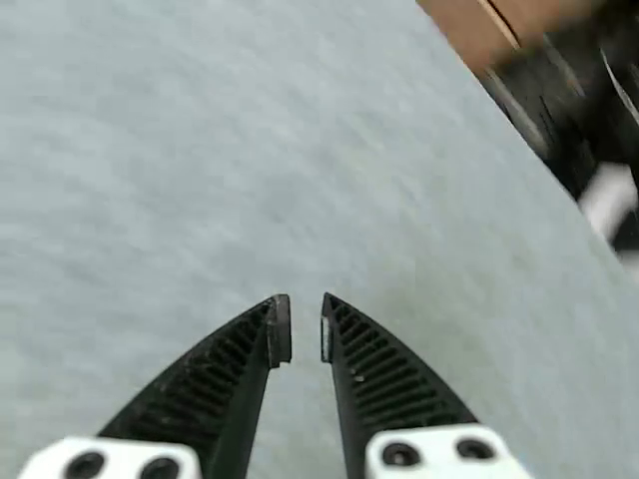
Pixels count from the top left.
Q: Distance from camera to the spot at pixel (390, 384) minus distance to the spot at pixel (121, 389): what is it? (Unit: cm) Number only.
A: -14.2
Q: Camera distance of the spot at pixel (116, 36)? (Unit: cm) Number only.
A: 25.5
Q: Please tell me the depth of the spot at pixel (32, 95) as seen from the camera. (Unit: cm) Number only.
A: 23.8
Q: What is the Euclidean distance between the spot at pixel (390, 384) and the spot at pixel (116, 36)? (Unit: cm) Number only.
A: 24.8
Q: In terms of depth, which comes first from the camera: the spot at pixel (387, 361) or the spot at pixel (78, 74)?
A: spot at pixel (387, 361)
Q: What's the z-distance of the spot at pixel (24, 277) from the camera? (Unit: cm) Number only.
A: 22.7
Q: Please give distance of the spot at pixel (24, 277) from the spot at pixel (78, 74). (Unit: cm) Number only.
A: 11.1
